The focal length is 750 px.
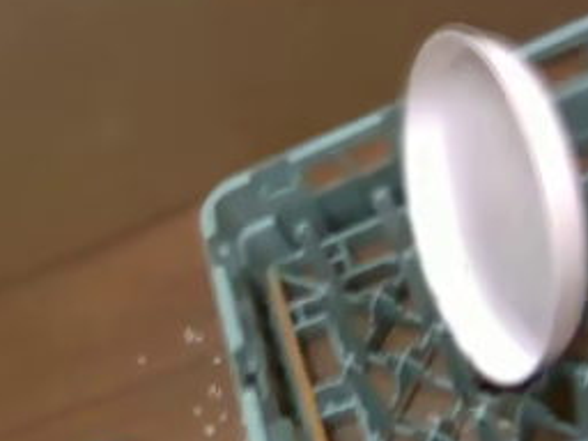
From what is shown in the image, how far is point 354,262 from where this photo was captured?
55.2 centimetres

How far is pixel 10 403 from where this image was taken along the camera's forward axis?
23.50 inches

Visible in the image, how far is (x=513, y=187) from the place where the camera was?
1.263 feet

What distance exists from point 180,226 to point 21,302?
0.555 ft

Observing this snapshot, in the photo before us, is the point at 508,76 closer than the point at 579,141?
Yes

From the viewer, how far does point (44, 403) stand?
0.583m

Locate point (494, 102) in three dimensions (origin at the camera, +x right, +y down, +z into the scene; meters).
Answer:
(0.098, -0.058, 0.387)

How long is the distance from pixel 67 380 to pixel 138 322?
75 millimetres

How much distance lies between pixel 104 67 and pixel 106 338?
21.9 centimetres

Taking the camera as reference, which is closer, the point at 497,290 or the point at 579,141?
the point at 497,290

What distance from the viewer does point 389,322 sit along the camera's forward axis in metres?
0.512

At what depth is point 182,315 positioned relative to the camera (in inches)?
23.13

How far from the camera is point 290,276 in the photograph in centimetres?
55.2

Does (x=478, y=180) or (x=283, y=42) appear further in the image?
(x=283, y=42)

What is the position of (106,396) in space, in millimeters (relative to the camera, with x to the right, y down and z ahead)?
(-147, 138, 563)

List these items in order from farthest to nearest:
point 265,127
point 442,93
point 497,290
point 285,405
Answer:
1. point 265,127
2. point 285,405
3. point 442,93
4. point 497,290

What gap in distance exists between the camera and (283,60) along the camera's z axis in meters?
0.569

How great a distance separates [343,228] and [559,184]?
0.261m

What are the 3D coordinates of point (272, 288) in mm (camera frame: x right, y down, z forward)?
(-17, 50, 546)

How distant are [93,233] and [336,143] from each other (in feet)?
0.900

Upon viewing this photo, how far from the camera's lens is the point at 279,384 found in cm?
46.6

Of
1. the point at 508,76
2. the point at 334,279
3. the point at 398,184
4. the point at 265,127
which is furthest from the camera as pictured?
the point at 265,127
